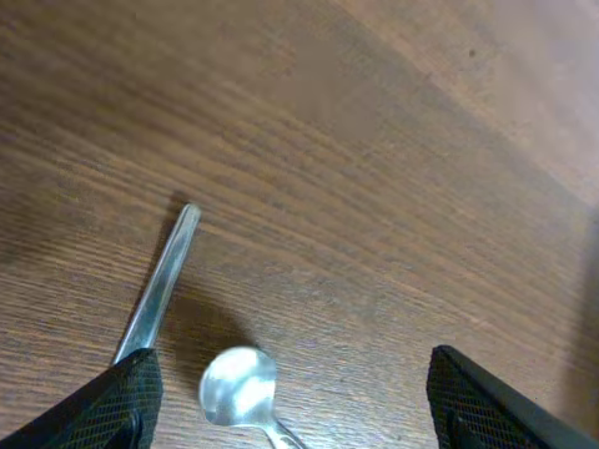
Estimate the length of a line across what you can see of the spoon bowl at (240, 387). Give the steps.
Real size ≈ 2.5 cm
Opposite edges: (206, 419), (274, 395)
Apparent size = √((274 - 206)² + (419 - 395)²) = 72 px
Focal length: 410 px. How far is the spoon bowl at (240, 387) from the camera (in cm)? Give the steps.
Depth = focal length · real size / apparent size = 410 · 2.5 / 72 = 14.2 cm
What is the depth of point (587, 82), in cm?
26.3
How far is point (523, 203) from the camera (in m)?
0.23
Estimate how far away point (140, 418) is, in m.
0.08
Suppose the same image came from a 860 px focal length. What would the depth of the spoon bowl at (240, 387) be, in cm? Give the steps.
Depth = focal length · real size / apparent size = 860 · 2.5 / 72 = 29.9 cm
